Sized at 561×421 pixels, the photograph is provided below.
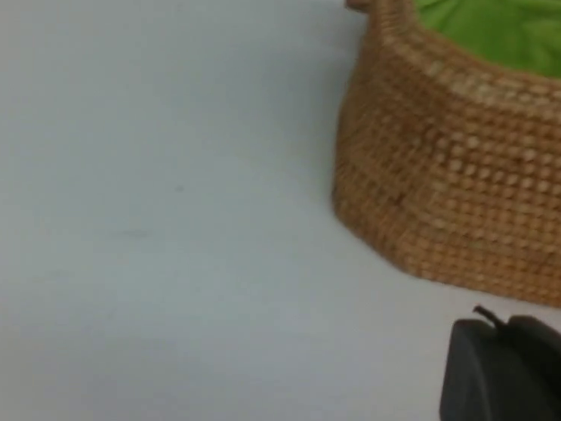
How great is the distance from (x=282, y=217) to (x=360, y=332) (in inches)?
3.35

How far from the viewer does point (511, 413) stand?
8.7 cm

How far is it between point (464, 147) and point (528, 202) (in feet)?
0.145

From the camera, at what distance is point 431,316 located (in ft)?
1.151

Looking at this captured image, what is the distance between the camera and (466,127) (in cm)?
31.1

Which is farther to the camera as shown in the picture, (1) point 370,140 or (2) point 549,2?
(2) point 549,2

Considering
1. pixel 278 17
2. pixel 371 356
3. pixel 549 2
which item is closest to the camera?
pixel 371 356

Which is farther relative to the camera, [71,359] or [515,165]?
[515,165]

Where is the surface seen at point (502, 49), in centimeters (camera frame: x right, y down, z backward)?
(14.2, -10.3, -44.8)

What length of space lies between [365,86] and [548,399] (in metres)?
0.283

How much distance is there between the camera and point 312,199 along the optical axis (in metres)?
0.403

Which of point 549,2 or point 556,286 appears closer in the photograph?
point 556,286

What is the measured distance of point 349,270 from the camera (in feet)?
1.189

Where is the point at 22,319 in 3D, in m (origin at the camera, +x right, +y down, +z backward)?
(-0.110, 0.047, -0.287)

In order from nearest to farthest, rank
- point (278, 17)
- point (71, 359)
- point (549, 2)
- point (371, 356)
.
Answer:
point (71, 359), point (371, 356), point (549, 2), point (278, 17)

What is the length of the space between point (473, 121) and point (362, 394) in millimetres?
130

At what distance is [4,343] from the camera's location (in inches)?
10.83

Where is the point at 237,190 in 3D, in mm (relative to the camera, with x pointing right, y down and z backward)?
(-25, -12, -392)

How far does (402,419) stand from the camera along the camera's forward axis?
297 millimetres

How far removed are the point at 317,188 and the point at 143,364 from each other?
0.555 ft

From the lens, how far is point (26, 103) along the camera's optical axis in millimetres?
408

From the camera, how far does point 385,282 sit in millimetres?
362

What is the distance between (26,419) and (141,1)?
0.388m
